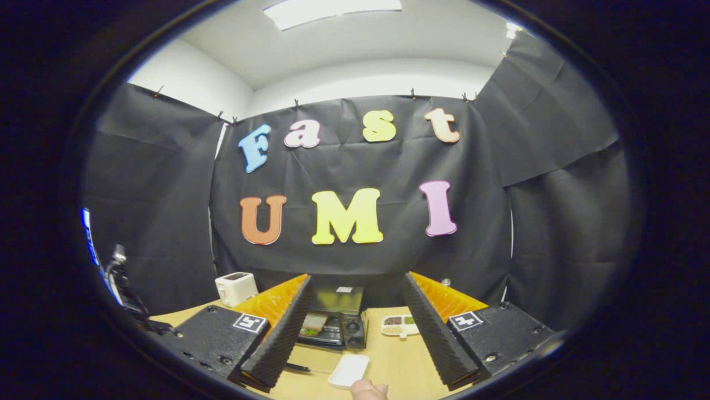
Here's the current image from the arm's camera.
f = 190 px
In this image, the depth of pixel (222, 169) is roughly 91.9 cm.
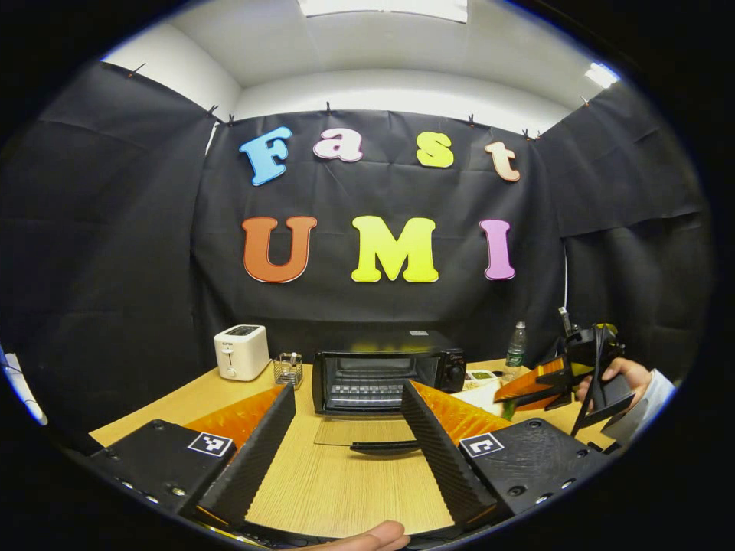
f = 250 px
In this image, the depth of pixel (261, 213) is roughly 92.1 cm.
